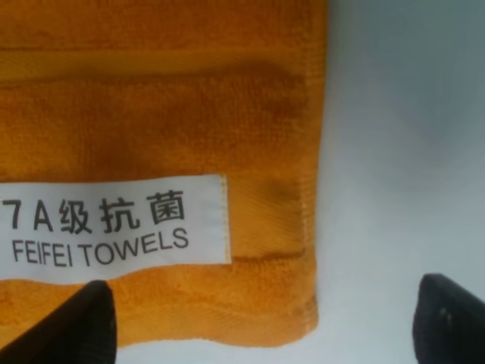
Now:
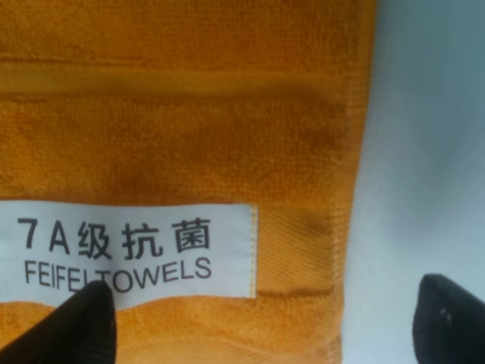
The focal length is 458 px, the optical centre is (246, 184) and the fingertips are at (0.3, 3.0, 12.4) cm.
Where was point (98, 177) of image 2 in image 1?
[74, 157]
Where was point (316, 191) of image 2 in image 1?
[281, 159]
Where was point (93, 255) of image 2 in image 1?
[75, 230]
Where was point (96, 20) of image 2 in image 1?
[62, 7]
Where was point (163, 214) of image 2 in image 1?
[137, 188]
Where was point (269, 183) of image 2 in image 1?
[235, 153]
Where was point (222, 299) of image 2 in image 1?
[201, 266]
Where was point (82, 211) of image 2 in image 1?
[62, 190]
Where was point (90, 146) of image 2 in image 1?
[65, 128]
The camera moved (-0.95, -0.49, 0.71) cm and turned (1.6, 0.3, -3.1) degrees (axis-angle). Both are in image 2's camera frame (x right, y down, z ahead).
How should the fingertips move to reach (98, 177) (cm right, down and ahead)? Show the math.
Match in image 1: (74, 157)
Lens distortion: small
Corrected for the turn = (74, 157) rotated by (-1.6, -0.3, 3.1) degrees = (73, 160)
Disparity in x = 73 - 98 = -25 px
Pixels from centre = 73 - 246 = -173 px
Depth = (focal length · move right - pixels from centre · move ahead) / disparity = (458 · (-0.95) - (-173) · 0.71) / (-25) = (-435.1 - (-122.83)) / (-25) = -312.27 / (-25) = 12.5 cm
Right of the camera = (x - centre x) · depth / focal length = (98 - 246) · 12.5 / 458 = -4.0 cm
Down from the camera = (y - centre y) · depth / focal length = (177 - 184) · 12.5 / 458 = -0.2 cm
Offset = (right, down, depth) - fingertips = (-4.0, -0.2, 12.5) - (0.3, 3.0, 12.4) = (-4.3, -3.2, 0.1) cm
Is that point where the fingertips would close? no
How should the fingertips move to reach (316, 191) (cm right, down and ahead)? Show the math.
Match in image 1: (281, 159)
Lens distortion: small
Corrected for the turn = (281, 159) rotated by (-1.6, -0.3, 3.1) degrees = (280, 174)
Disparity in x = 280 - 316 = -36 px
Pixels from centre = 280 - 246 = 34 px
Depth = (focal length · move right - pixels from centre · move ahead) / disparity = (458 · (-0.95) - 34 · 0.71) / (-36) = (-435.1 - 24.14) / (-36) = -459.24 / (-36) = 12.8 cm
Right of the camera = (x - centre x) · depth / focal length = (316 - 246) · 12.8 / 458 = 2.0 cm
Down from the camera = (y - centre y) · depth / focal length = (191 - 184) · 12.8 / 458 = 0.2 cm
Offset = (right, down, depth) - fingertips = (2.0, 0.2, 12.8) - (0.3, 3.0, 12.4) = (1.7, -2.8, 0.4) cm
Is that point where the fingertips would close? no
